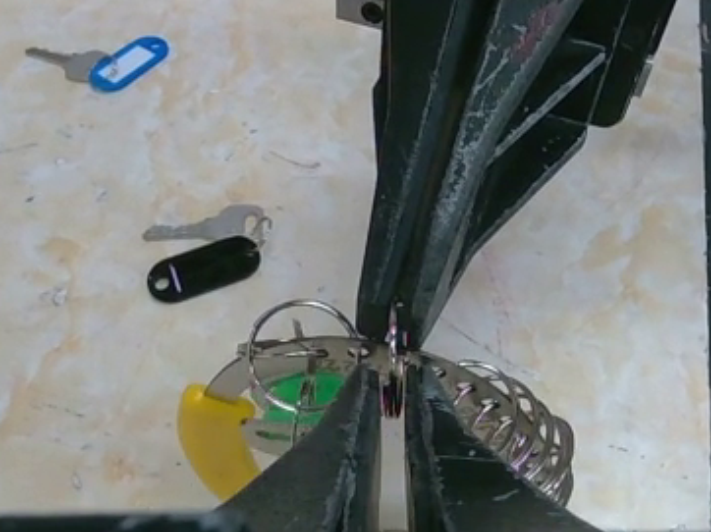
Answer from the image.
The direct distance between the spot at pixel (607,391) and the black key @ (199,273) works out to 17.1 cm.
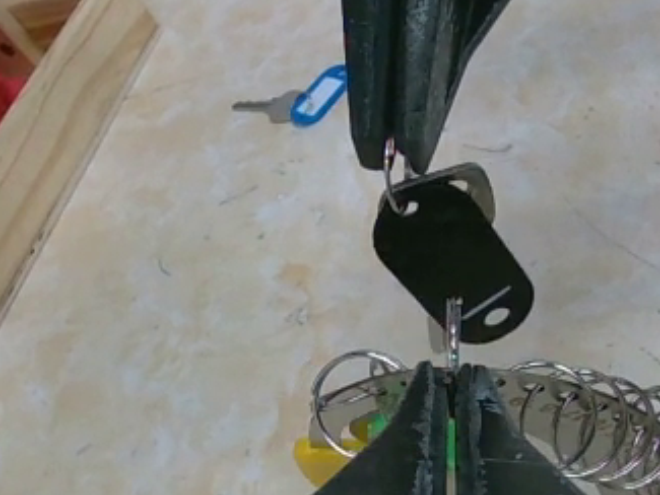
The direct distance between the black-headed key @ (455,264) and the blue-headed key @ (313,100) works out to 32.5 cm.
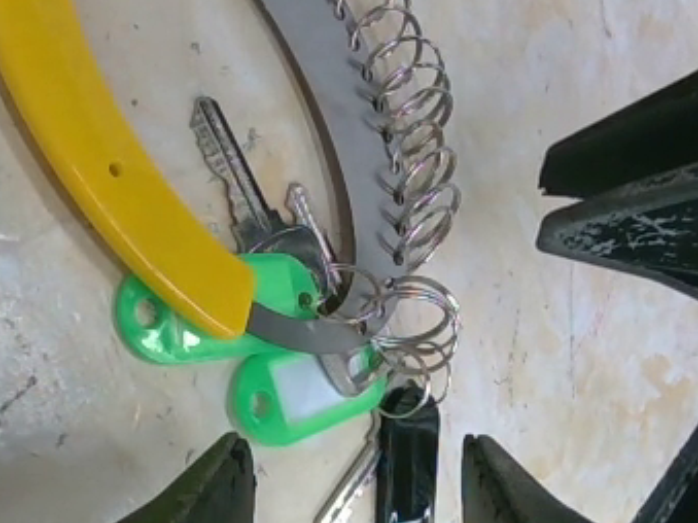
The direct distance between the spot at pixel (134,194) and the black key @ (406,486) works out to 10.6 cm.
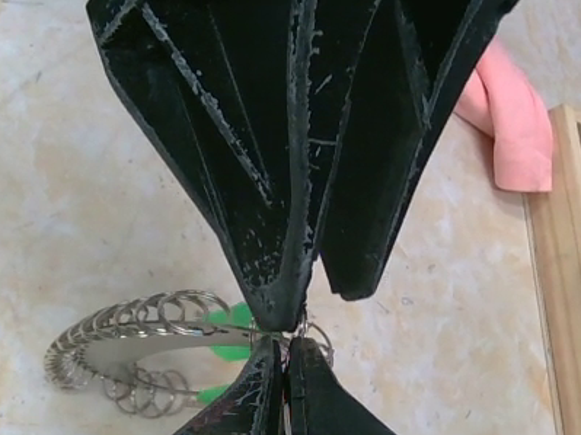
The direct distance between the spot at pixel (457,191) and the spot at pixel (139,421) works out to 29.9 cm.
